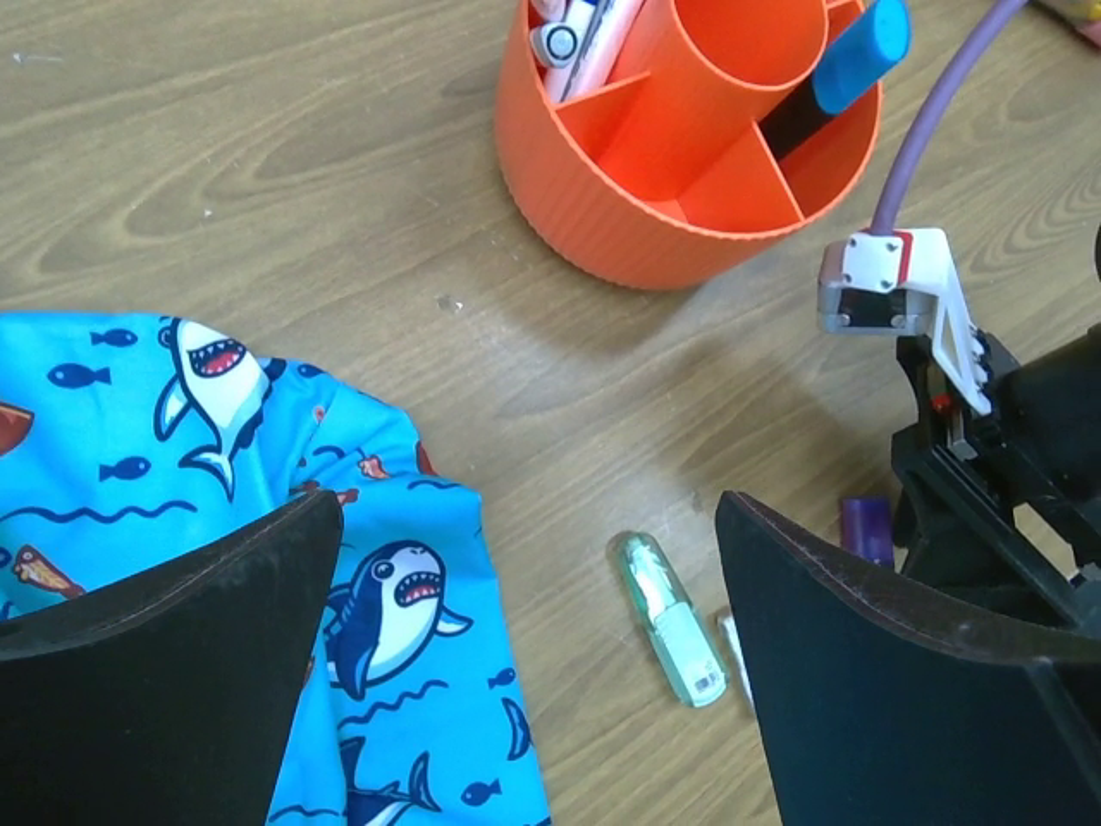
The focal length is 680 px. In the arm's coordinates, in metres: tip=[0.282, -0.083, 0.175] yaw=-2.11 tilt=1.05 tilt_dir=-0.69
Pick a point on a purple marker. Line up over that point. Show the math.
Purple marker: at (866, 515)
Where the gripper would land: (463, 514)
Offset right in the picture ≈ 0.208 m
Offset up in the picture ≈ -0.001 m
Picture right, in the arm's axes = (cos(yaw), sin(yaw)) = (cos(-2.11), sin(-2.11)) = (-0.513, -0.858)
Picture up, in the arm's axes = (-sin(yaw), cos(yaw)) = (0.858, -0.513)
Move = offset right * picture right + offset up * picture up = 0.208 * (-0.513, -0.858) + (-0.001) * (0.858, -0.513) = (-0.108, -0.178) m
Goal = tip + move = (0.282, -0.083) + (-0.108, -0.178) = (0.174, -0.261) m
Length of the move = sqrt((-0.108)^2 + (-0.178)^2) = 0.208 m
Lined up already (within 0.02 m)? 0.208 >= 0.02, so no
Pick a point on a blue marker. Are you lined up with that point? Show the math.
Blue marker: at (873, 43)
Where the gripper would land: (463, 514)
Offset right in the picture ≈ 0.125 m
Offset up in the picture ≈ 0.155 m
Picture right, in the arm's axes = (cos(yaw), sin(yaw)) = (cos(-2.11), sin(-2.11)) = (-0.513, -0.858)
Picture up, in the arm's axes = (-sin(yaw), cos(yaw)) = (0.858, -0.513)
Move = offset right * picture right + offset up * picture up = 0.125 * (-0.513, -0.858) + 0.155 * (0.858, -0.513) = (0.069, -0.187) m
Goal = tip + move = (0.282, -0.083) + (0.069, -0.187) = (0.351, -0.270) m
Length of the move = sqrt(0.069^2 + (-0.187)^2) = 0.199 m
Lined up (within 0.02 m)? 0.199 >= 0.02, so no
